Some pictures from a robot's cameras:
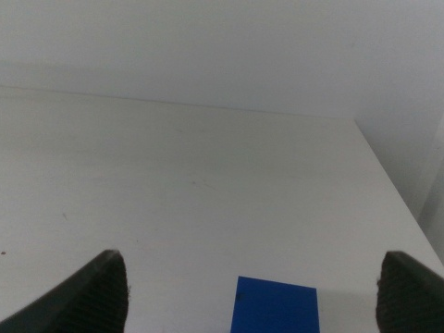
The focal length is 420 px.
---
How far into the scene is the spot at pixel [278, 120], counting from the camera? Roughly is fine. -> Estimated at 25 in.
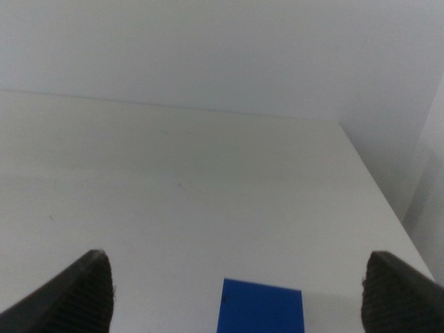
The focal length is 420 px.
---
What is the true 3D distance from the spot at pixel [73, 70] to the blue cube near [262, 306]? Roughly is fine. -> Close to 20 in.
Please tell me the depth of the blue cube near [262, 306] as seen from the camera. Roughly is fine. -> 10 in or so.
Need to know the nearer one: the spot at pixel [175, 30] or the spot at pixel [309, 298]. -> The spot at pixel [309, 298] is closer to the camera.
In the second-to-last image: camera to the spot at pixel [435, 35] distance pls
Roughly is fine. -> 23 in from the camera.
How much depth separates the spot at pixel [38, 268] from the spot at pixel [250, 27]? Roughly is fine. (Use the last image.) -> It's 11 in farther away.
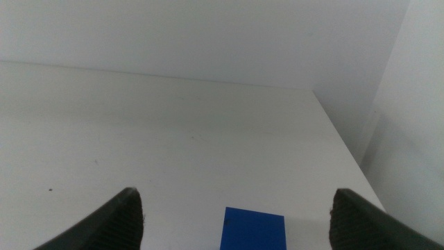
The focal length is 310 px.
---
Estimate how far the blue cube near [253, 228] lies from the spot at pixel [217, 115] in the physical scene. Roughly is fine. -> About 11 in apart.
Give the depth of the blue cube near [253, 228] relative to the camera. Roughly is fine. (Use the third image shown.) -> 10 in from the camera.
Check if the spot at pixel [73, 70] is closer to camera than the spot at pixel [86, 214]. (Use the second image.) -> no
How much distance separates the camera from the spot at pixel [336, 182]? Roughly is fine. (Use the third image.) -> The camera is 16 in from the spot at pixel [336, 182].
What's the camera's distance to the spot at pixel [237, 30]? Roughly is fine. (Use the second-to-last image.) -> It's about 23 in away.
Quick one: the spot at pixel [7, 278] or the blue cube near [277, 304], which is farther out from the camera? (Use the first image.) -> Farther: the spot at pixel [7, 278]
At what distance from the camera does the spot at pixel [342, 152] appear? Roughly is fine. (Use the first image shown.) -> I'd estimate 22 in.
